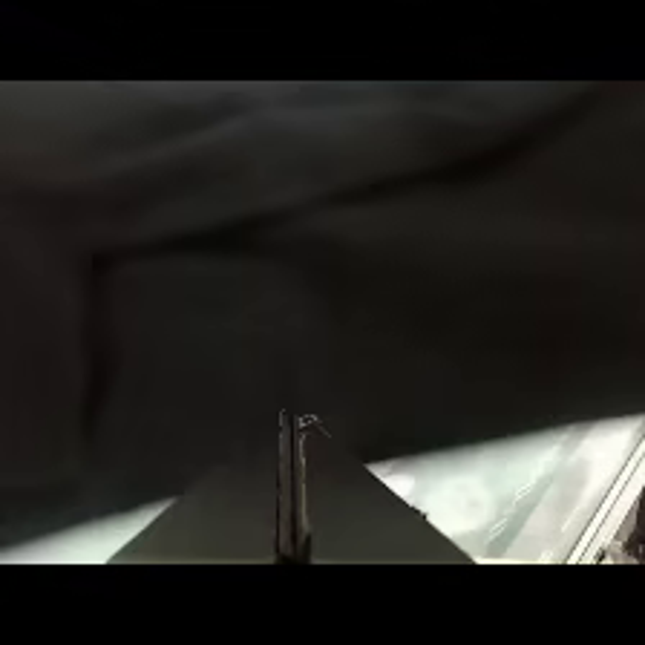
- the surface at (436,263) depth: 15.3 inches
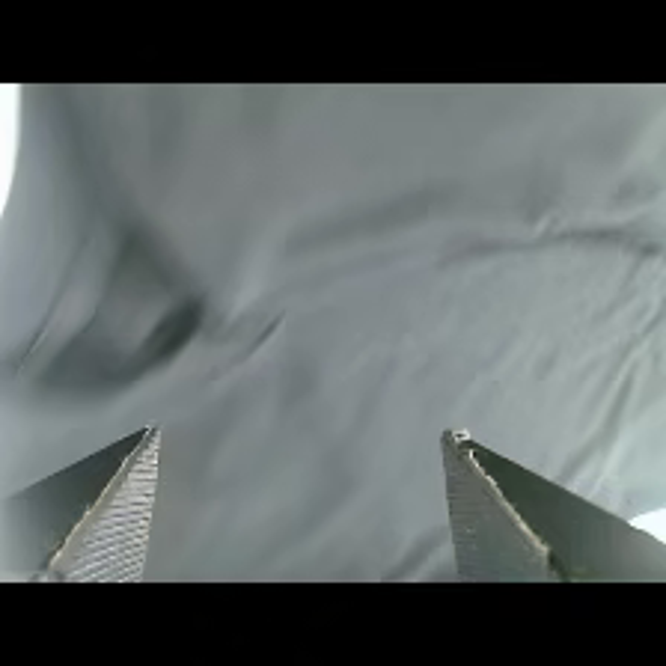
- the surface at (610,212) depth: 12.8 inches
